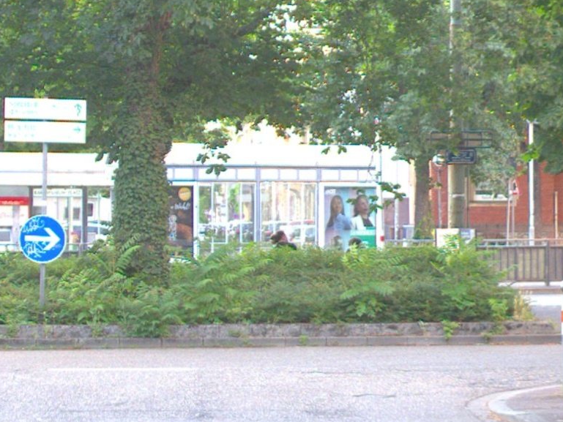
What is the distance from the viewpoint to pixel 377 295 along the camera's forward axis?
1240 inches

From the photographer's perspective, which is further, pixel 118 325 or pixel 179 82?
pixel 179 82

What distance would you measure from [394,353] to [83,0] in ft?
25.4

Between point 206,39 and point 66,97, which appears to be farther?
point 206,39

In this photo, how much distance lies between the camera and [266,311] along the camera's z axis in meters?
31.4

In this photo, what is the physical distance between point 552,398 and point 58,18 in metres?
13.3

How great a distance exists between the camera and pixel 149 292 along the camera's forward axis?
3232 centimetres

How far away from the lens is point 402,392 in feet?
69.0

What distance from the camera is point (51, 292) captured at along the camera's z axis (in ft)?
105

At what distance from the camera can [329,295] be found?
103 ft

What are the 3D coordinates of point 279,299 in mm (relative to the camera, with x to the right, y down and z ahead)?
(-25, 1107, 31506)

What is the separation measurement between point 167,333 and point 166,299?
48cm

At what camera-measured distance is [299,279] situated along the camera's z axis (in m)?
31.8

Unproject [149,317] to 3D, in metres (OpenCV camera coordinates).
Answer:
(-1.63, 1.31, 31.15)

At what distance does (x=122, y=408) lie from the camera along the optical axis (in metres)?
19.0

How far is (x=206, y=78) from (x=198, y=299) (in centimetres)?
435

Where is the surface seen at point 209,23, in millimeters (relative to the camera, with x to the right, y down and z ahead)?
(-1019, -2658, 35990)

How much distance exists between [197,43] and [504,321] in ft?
20.2

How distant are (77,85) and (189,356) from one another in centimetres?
849

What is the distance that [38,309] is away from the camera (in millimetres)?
31228
